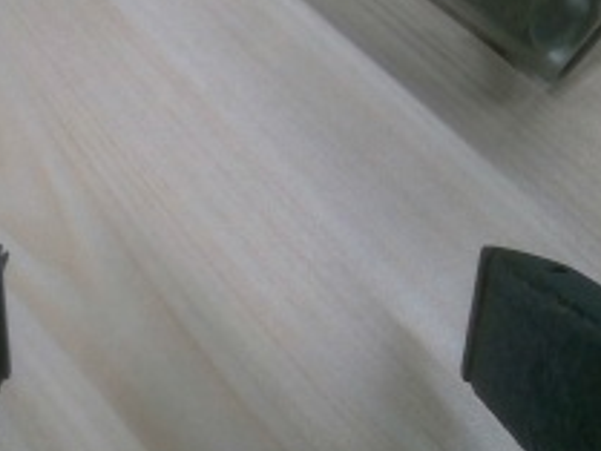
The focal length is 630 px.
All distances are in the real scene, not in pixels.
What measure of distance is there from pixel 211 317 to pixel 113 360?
0.071 ft

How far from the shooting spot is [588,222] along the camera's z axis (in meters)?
0.139

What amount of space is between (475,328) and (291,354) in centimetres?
3.9

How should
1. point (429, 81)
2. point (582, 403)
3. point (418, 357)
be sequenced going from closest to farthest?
1. point (582, 403)
2. point (418, 357)
3. point (429, 81)

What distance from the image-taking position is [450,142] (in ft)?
0.469

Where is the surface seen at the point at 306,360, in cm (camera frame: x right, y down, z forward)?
(0.1, 2.6, 12.5)

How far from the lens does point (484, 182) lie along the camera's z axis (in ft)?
0.461

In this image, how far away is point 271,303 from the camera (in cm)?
12.8

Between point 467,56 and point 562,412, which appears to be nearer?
point 562,412

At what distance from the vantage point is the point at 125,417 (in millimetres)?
118

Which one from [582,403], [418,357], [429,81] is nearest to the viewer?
[582,403]

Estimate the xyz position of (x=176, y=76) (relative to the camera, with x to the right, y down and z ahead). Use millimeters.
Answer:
(-29, -35, 144)

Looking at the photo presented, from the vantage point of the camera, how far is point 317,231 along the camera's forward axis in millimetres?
134

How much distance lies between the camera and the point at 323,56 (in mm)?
148

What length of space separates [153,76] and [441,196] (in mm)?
69

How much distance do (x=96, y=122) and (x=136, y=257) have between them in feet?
0.113

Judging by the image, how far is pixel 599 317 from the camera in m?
0.078

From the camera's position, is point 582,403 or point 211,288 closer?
point 582,403

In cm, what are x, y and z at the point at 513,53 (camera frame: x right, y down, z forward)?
(4.4, -3.6, 14.3)

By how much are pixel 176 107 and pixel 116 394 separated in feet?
0.214

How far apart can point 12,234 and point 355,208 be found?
7.4 centimetres

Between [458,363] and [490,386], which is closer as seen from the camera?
[490,386]

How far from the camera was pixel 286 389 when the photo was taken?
0.402 feet
